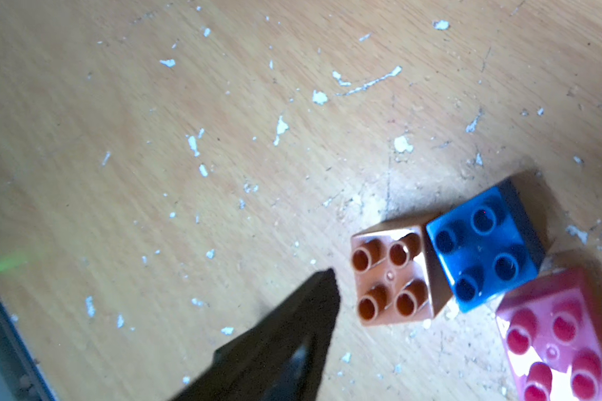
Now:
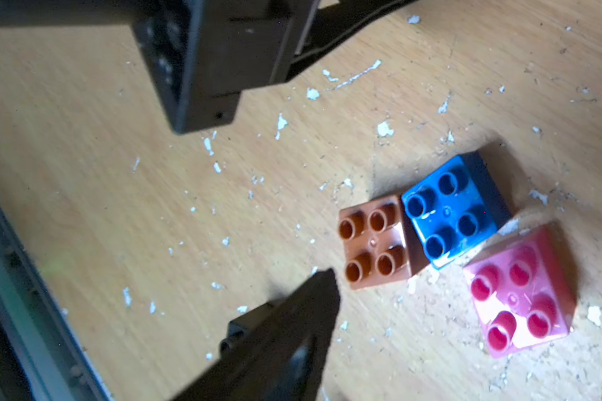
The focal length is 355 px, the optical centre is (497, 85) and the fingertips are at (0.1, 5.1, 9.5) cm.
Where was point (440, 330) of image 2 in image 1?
[457, 371]
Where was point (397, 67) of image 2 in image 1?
[420, 77]
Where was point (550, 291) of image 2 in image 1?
[596, 347]
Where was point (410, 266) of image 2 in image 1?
[433, 305]
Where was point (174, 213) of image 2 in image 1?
[150, 217]
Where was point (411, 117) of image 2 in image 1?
[434, 134]
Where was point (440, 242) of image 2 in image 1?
[472, 284]
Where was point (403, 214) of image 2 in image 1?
[427, 247]
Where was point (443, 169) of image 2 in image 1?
[478, 201]
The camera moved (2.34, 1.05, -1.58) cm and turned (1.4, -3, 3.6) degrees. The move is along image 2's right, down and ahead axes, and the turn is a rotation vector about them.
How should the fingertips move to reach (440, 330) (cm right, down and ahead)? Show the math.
Match in image 1: (457, 371)
Lens distortion: small
Without the rotation = (457, 371) rotated by (-1.4, 3, -3.6) degrees = (494, 386)
Parallax in y = 386 - 330 = 56 px
Pixels from centre = 386 - 85 = 301 px
Depth = (focal length · move down - pixels from centre · move ahead) / parallax = (355 · 1.05 - 301 · (-1.58)) / 56 = (372.75 - (-475.58)) / 56 = 848.33 / 56 = 15.1 cm
Right of the camera ≈ -2.4 cm
Down from the camera ≈ 9.7 cm
Offset = (right, down, depth) - fingertips = (-2.4, 9.7, 15.1) - (0.1, 5.1, 9.5) = (-2.5, 4.6, 5.6) cm
Would the fingertips close on that exact spot? no
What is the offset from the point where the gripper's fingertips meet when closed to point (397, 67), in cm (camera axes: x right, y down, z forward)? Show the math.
Match in image 1: (420, 77)
Lens distortion: small
Without the rotation = (420, 77) rotated by (-1.4, 3, -3.6) degrees = (439, 90)
Parallax in x = 439 - 397 = 42 px
Pixels from centre = 439 - 497 = -58 px
Depth = (focal length · move right - pixels from centre · move ahead) / parallax = (355 · 2.34 - (-58) · (-1.58)) / 42 = (830.7 - 91.64) / 42 = 739.06 / 42 = 17.6 cm
Right of the camera = (x - centre x) · depth / focal length = (397 - 497) · 17.6 / 355 = -5.0 cm
Down from the camera = (y - centre y) · depth / focal length = (67 - 85) · 17.6 / 355 = -0.9 cm
Offset = (right, down, depth) - fingertips = (-5.0, -0.9, 17.6) - (0.1, 5.1, 9.5) = (-5.1, -6.0, 8.1) cm
Would the fingertips close on that exact spot? no
